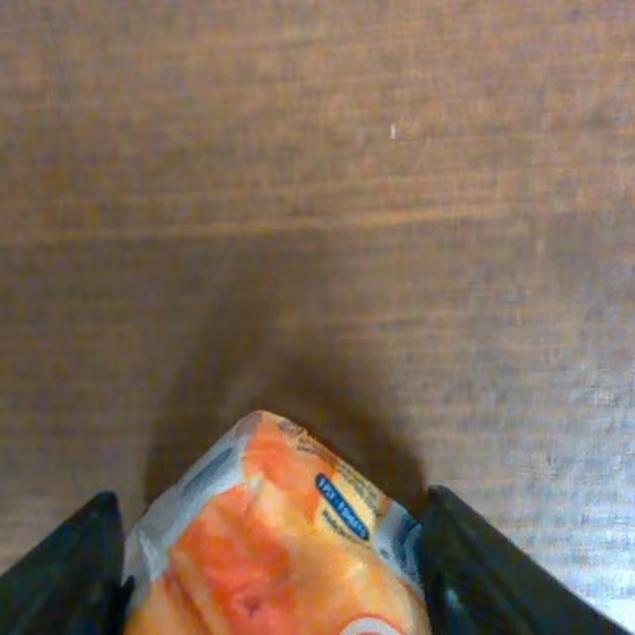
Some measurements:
Input: How much space is there between your fingertips and the packet at (272, 544)? Answer in mm.
Output: 20
